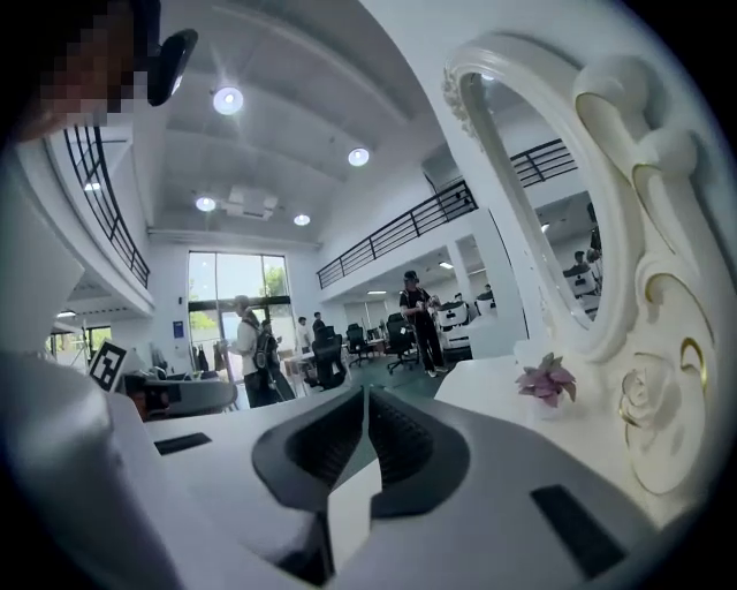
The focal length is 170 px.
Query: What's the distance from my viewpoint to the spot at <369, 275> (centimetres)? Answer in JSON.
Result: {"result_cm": 511.2}
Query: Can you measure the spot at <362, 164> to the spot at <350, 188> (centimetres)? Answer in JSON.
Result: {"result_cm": 150.0}
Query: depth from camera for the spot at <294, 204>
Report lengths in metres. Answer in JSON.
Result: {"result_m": 5.214}
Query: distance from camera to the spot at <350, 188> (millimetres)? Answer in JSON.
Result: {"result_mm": 5176}
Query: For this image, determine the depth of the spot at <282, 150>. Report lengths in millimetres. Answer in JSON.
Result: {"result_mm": 3379}
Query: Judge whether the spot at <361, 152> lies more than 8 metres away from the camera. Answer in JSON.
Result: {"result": false}
